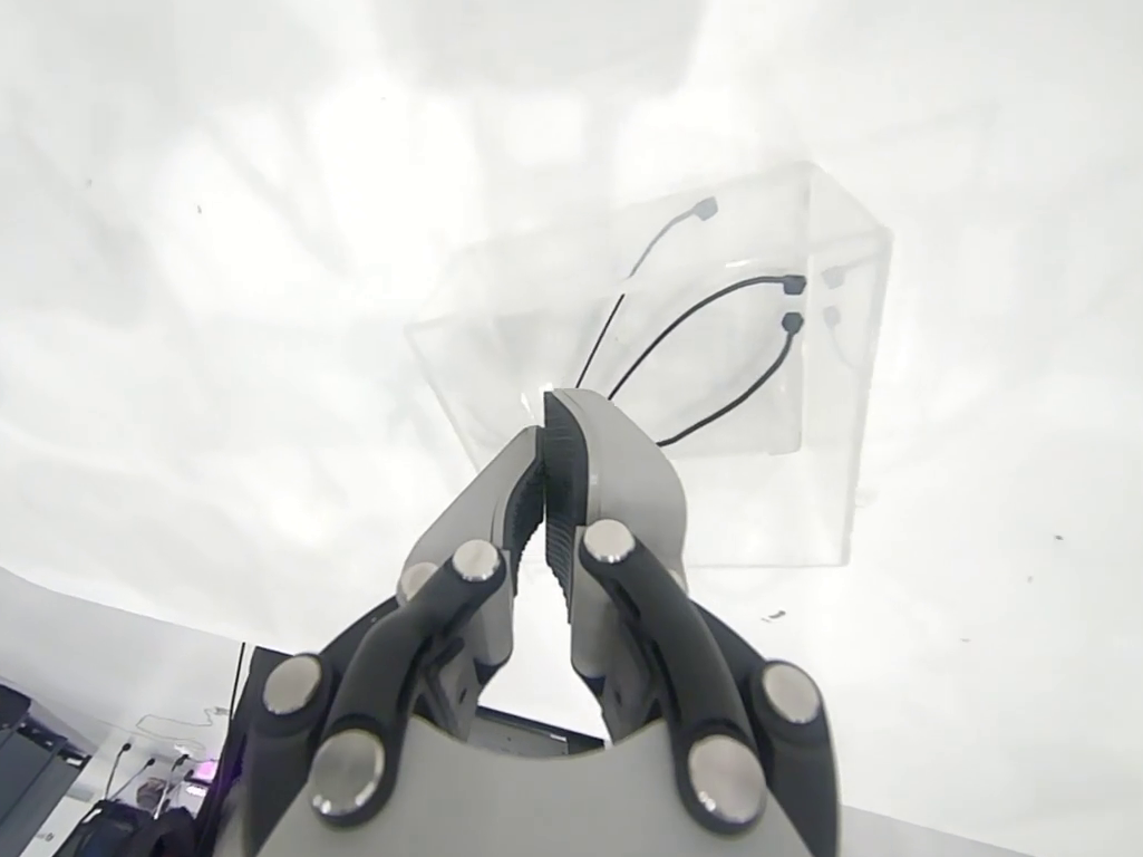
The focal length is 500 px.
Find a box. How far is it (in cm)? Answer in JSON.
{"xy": [511, 326], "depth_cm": 15.0}
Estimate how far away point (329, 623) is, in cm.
31.6
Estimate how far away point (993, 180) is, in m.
0.11
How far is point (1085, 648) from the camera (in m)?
0.20
